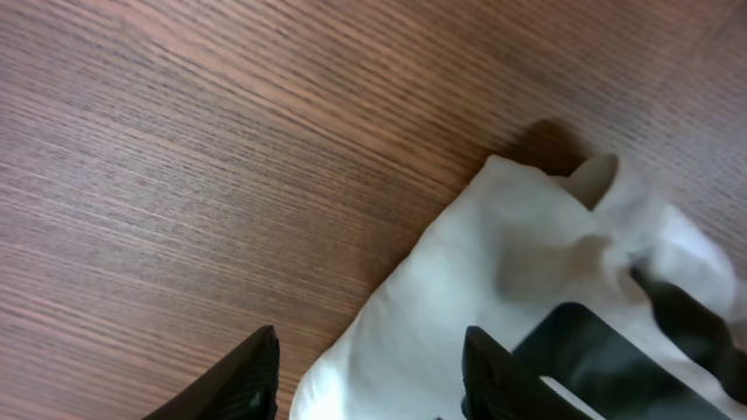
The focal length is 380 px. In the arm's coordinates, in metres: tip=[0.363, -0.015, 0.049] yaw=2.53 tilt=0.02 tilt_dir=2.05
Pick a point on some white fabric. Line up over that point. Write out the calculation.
White fabric: pixel (528, 249)
Spot straight below the gripper: (369, 226)
Error right in the picture ≈ 0.049 m
Error up in the picture ≈ 0.010 m (measured parallel to the ground, though from here the point appears below the landing spot)
Picture right, in the arm's axes = (cos(yaw), sin(yaw)) = (cos(2.53), sin(2.53)) = (-0.819, 0.574)
Picture up, in the arm's axes = (-sin(yaw), cos(yaw)) = (-0.574, -0.819)
Move = error right · picture right + error up · picture up = 0.049 · (-0.819, 0.574) + 0.010 · (-0.574, -0.819) = (-0.046, 0.020) m
Goal = tip + move = (0.363, -0.015) + (-0.046, 0.020) = (0.317, 0.005) m
Length of the move = √((-0.046)² + 0.020²) = 0.050 m
Lined up before the move (within 0.02 m)? 0.050 ≥ 0.02, so no
